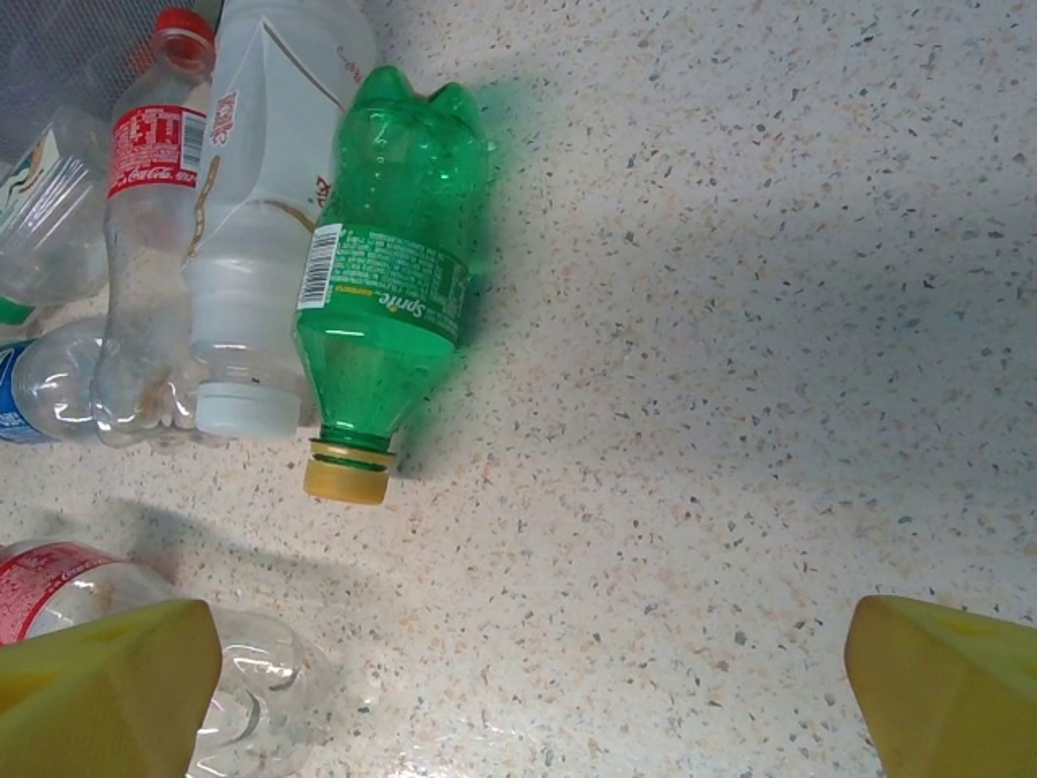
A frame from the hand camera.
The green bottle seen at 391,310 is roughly 58 mm across.
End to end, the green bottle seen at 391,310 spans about 149 mm.
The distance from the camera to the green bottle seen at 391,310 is 217 mm.
